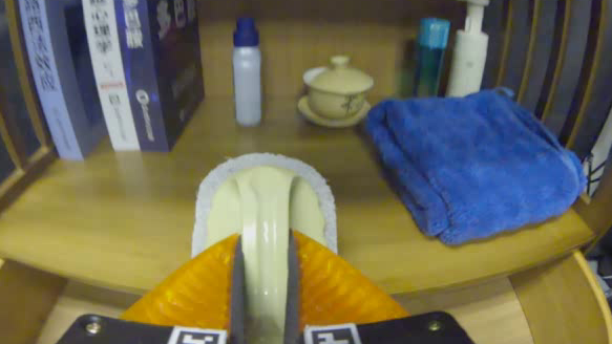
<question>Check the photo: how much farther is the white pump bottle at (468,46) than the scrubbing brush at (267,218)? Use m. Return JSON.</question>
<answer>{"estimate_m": 0.207}</answer>
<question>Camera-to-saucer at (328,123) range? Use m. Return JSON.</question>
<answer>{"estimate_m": 0.376}</answer>
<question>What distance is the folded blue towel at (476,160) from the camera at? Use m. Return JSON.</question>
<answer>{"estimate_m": 0.243}</answer>
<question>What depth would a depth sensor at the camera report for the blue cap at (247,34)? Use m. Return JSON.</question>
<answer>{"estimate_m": 0.326}</answer>
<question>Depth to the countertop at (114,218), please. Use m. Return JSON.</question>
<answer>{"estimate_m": 0.245}</answer>
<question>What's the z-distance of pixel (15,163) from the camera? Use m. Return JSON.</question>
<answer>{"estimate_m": 0.239}</answer>
